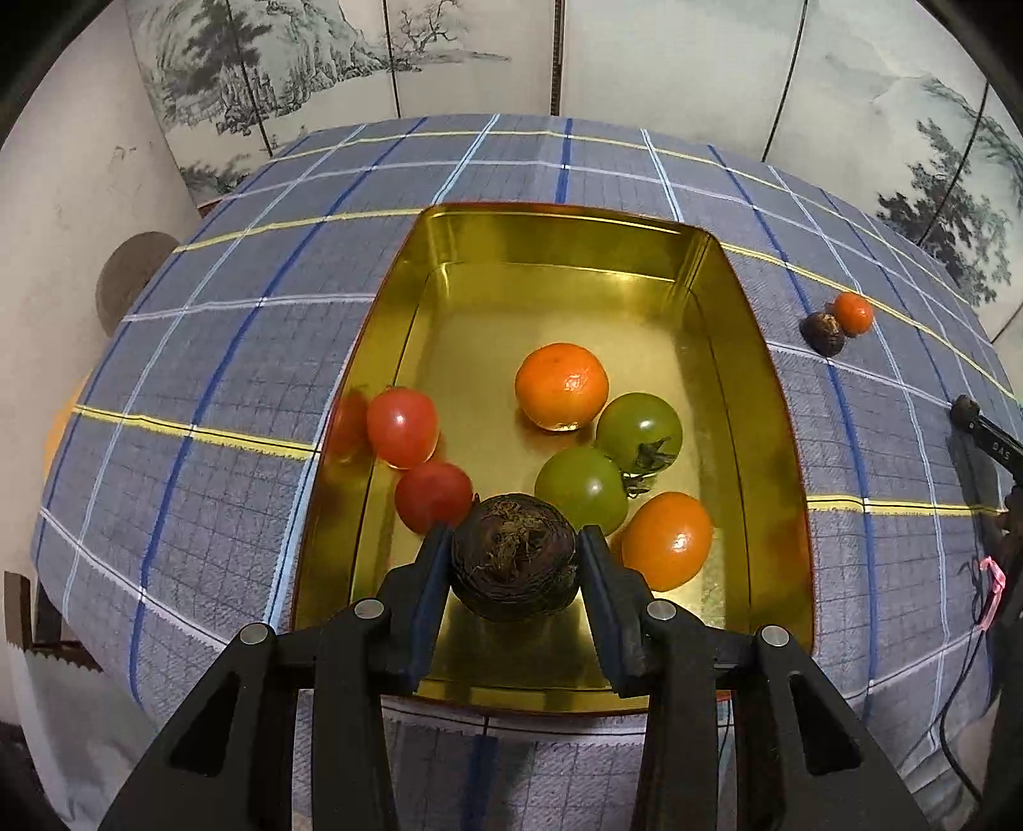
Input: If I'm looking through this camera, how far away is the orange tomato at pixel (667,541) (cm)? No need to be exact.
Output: I'd say 13 centimeters.
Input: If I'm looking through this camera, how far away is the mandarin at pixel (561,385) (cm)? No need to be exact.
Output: I'd say 16 centimeters.
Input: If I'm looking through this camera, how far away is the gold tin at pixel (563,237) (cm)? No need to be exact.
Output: I'd say 22 centimeters.
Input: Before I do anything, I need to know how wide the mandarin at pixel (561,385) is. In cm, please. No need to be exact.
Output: Somewhere near 4 centimeters.
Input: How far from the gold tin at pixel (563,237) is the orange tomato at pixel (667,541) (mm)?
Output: Roughly 182 millimeters in a straight line.
